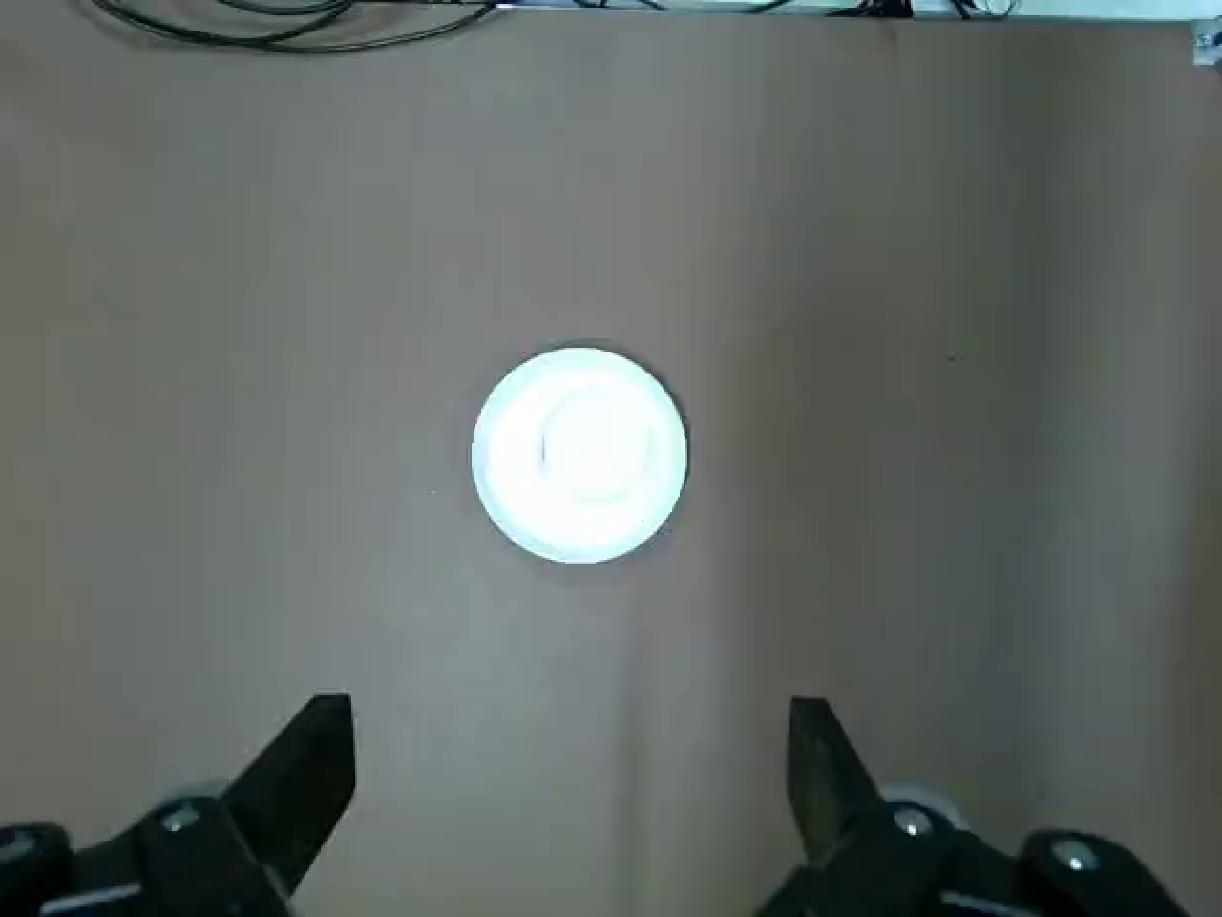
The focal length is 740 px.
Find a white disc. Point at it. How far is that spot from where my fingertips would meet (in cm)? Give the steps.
Where the fingertips would meet: at (575, 709), depth: about 15.6 cm
White disc: at (579, 444), depth: about 65.0 cm
Forward = object depth - fingertip depth = 65.0 - 15.6 = 49.4 cm
Right of the fingertips: about -2.2 cm
Down from the fingertips: about -7.2 cm
Straight-line distance = sqrt(forward^2 + right^2 + down^2) = sqrt(49.4^2 + (-2.2)^2 + (-7.2)^2) = 50.0 cm
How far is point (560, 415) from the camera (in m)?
0.649
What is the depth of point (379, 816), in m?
0.657
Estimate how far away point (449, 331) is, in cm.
65.6
